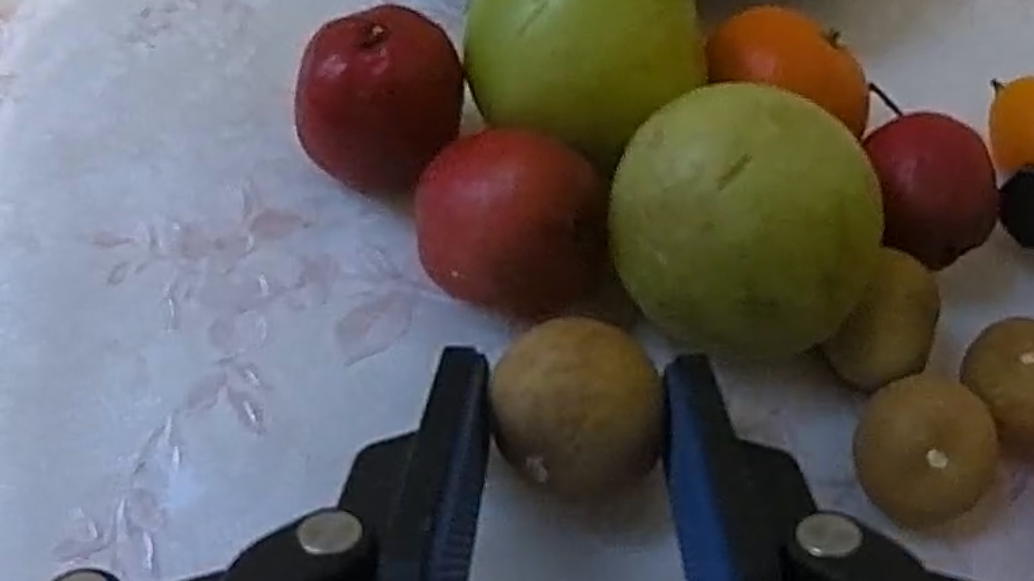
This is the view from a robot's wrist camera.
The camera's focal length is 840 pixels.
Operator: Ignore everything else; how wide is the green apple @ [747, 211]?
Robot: 4.4 centimeters.
